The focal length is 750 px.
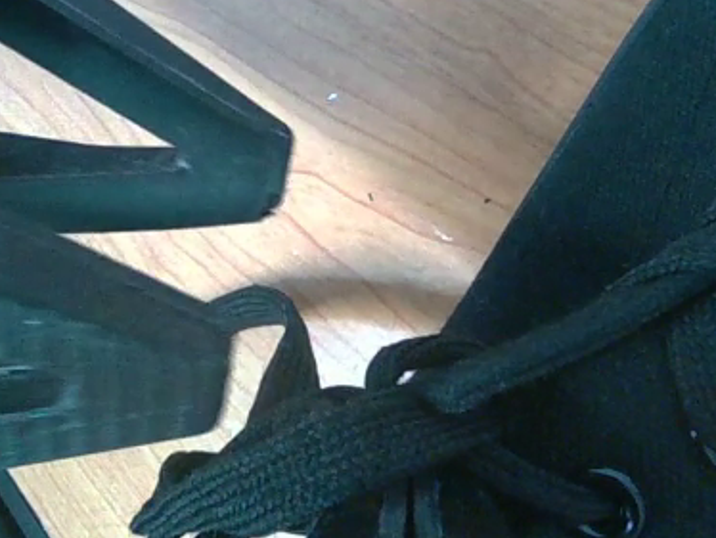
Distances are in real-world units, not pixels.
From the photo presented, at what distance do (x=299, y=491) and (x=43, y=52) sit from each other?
64 millimetres

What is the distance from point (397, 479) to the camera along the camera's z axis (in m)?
0.078

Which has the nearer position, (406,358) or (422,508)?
(422,508)

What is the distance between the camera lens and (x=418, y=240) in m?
0.165

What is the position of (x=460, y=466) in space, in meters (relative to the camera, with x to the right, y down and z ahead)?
(0.011, 0.021, 0.081)

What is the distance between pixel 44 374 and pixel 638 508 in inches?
2.58

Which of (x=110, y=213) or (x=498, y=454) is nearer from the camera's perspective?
(x=498, y=454)

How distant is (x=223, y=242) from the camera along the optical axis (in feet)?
0.648

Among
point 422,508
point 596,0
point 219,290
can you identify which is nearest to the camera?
point 422,508

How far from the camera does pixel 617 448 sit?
0.082 metres

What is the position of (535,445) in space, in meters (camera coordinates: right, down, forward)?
(0.020, 0.020, 0.085)

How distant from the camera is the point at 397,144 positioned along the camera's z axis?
0.169 metres

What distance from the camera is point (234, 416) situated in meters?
0.191

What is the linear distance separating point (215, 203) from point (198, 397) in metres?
0.036

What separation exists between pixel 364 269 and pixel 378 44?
53 mm

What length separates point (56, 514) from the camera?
0.752 feet

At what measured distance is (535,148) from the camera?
0.494ft

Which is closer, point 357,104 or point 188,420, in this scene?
point 188,420

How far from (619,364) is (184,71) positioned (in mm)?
66

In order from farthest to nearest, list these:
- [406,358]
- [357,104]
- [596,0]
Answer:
[357,104]
[596,0]
[406,358]

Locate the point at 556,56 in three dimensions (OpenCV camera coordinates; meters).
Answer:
(0.041, -0.043, 0.149)

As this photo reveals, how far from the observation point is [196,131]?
0.103 metres

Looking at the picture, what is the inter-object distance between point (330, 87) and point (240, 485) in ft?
0.391
